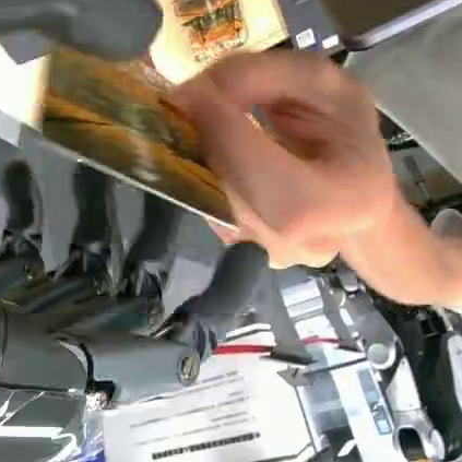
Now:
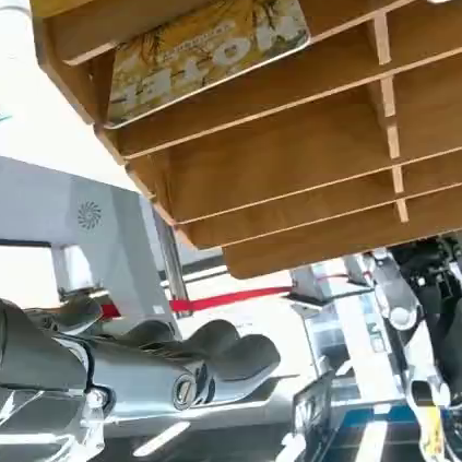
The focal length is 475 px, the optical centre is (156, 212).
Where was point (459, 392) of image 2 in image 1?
[454, 443]
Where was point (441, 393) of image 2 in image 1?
[433, 443]
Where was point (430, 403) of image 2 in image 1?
[422, 456]
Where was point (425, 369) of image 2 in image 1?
[412, 415]
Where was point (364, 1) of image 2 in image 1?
out of view
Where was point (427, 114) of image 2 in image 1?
out of view
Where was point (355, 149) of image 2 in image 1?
out of view
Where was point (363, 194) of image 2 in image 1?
out of view
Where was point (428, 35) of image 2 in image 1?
out of view
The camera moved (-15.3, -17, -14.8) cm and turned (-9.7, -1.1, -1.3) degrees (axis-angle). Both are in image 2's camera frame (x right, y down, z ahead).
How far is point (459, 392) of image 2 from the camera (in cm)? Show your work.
Match in image 1: (454, 443)
Lens distortion: small
Without the rotation = (454, 443) rotated by (9.7, 1.1, 1.3) degrees = (443, 359)
Disparity in y = 359 − 392 = -33 px
Pixels from centre = 359 − 212 = 147 px
Depth = (focal length × move down − pixels from centre × move ahead) ÷ disparity = (475 × (-17) − 147 × (-14.8)) ÷ (-33) = (-8075 − (-2175.6)) ÷ (-33) = -5899.4 ÷ (-33) = 178.8 cm
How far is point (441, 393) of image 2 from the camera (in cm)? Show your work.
Match in image 1: (433, 443)
Lens distortion: small
Without the rotation = (433, 443) rotated by (9.7, 1.1, 1.3) degrees = (423, 358)
Disparity in y = 358 − 393 = -35 px
Pixels from centre = 358 − 212 = 146 px
Depth = (focal length × move down − pixels from centre × move ahead) ÷ disparity = (475 × (-17) − 146 × (-14.8)) ÷ (-35) = (-8075 − (-2160.8)) ÷ (-35) = -5914.2 ÷ (-35) = 169.0 cm
